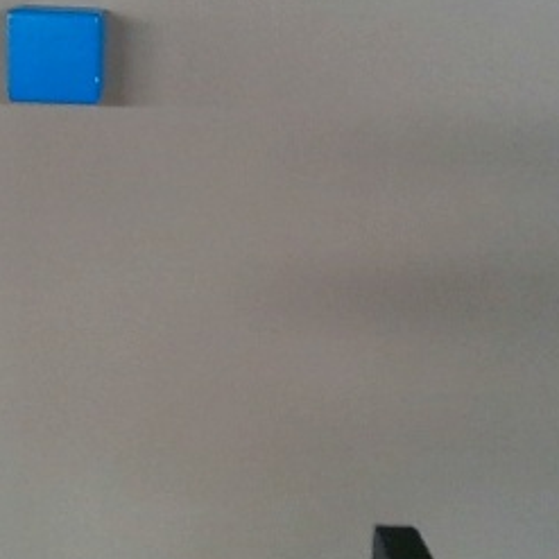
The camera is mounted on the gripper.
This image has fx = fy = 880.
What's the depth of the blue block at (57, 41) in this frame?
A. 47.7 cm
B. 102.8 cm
A
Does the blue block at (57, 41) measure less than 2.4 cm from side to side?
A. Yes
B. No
B
